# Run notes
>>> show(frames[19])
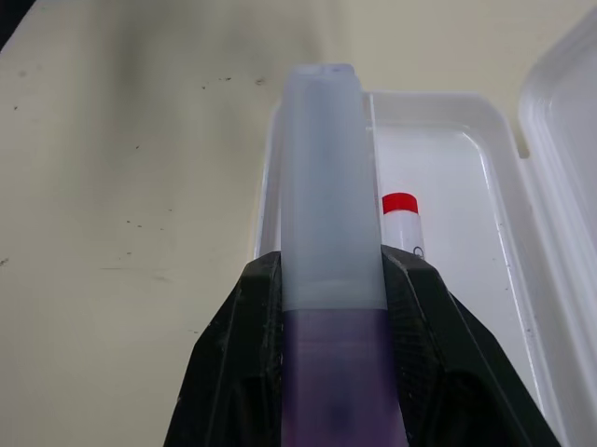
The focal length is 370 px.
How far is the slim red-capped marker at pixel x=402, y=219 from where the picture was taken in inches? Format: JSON {"answer_in": 4.9}
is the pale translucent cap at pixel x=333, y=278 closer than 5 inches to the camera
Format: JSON {"answer": true}
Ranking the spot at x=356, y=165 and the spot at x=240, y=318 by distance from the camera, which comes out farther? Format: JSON {"answer": "spot at x=356, y=165"}
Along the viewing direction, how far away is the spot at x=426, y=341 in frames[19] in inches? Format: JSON {"answer_in": 2.5}
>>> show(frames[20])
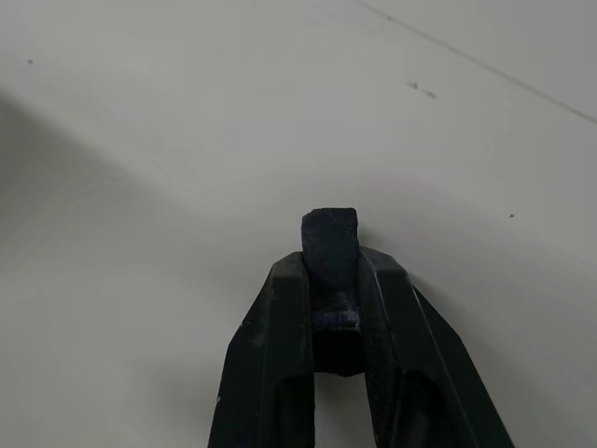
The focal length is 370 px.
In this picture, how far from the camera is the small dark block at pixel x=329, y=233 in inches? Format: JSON {"answer_in": 3.7}
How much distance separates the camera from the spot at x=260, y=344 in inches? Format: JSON {"answer_in": 2.6}
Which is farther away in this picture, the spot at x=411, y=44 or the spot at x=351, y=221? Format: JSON {"answer": "spot at x=411, y=44"}
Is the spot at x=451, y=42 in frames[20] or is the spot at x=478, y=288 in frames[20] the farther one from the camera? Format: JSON {"answer": "spot at x=451, y=42 in frames[20]"}
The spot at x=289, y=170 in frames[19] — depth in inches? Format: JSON {"answer_in": 3.9}
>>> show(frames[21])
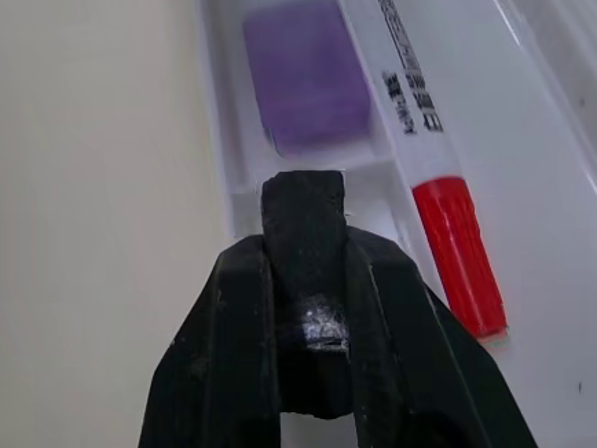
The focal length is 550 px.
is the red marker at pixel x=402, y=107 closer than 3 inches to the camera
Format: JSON {"answer": false}
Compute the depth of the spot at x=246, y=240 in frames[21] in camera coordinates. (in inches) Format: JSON {"answer_in": 3.8}
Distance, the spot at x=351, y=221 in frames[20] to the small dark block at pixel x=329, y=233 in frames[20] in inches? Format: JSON {"answer_in": 0.3}
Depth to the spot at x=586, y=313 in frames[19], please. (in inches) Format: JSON {"answer_in": 4.9}
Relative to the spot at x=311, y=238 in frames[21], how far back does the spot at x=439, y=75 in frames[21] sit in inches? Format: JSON {"answer_in": 2.3}
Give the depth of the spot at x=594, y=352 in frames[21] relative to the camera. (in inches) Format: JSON {"answer_in": 4.7}
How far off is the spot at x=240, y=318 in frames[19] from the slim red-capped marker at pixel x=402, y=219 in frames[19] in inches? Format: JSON {"answer_in": 3.0}
